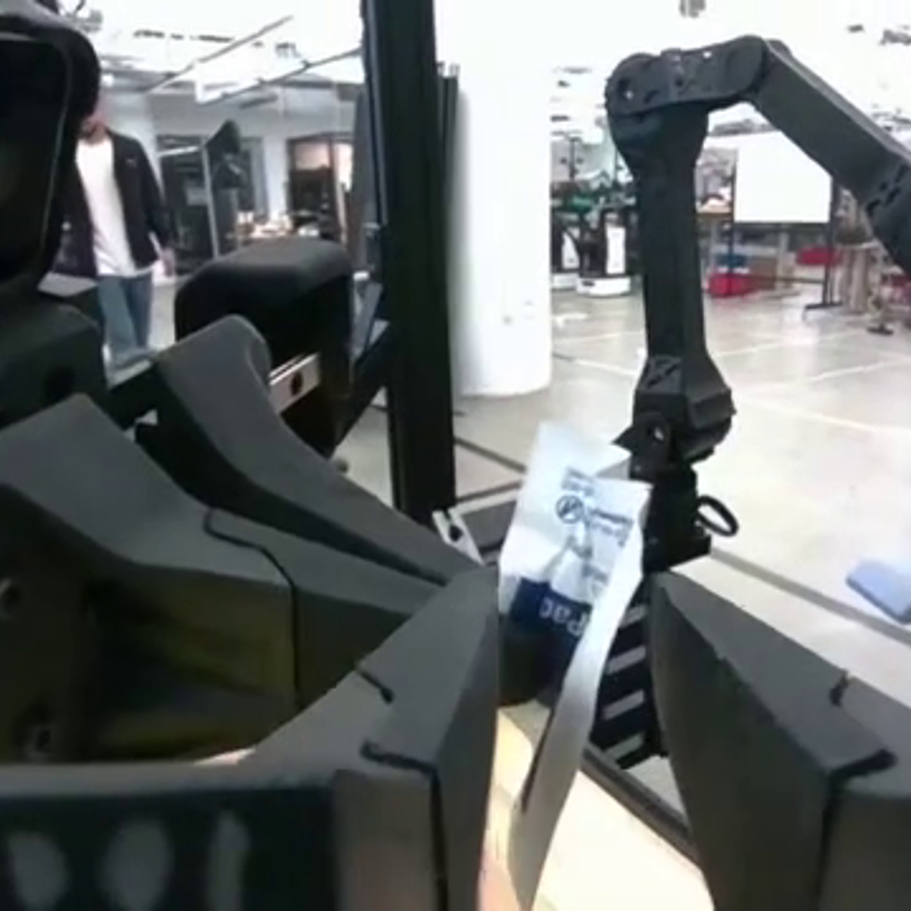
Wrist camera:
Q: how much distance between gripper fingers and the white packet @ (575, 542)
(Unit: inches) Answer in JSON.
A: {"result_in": 0.3}
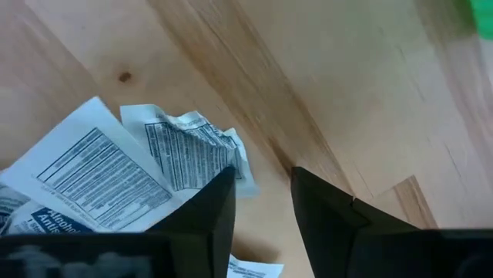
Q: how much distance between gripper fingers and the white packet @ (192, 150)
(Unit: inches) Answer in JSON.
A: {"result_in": 1.4}
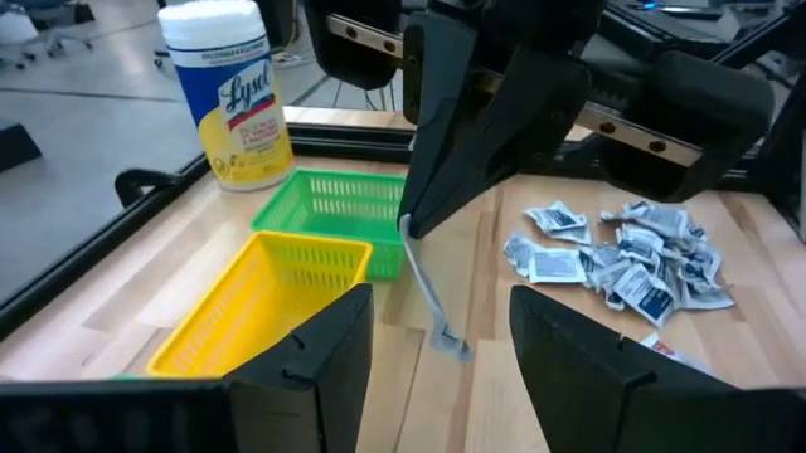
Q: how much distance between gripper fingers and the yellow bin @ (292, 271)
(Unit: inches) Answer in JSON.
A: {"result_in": 11.7}
